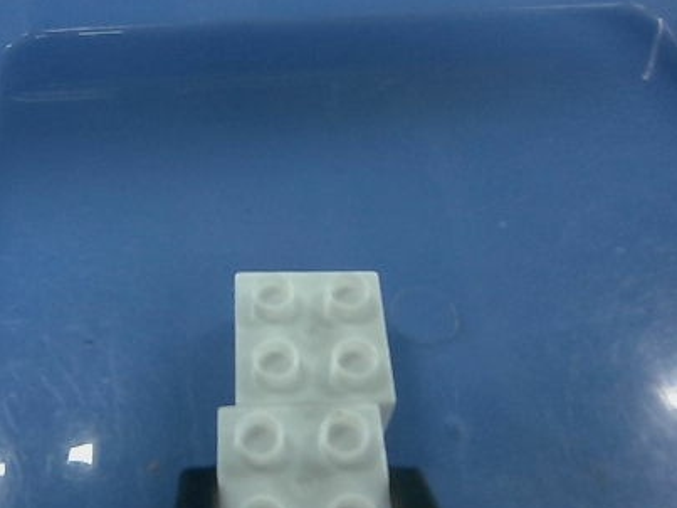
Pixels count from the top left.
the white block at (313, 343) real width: 1.2 inches
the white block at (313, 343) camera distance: 6.3 inches
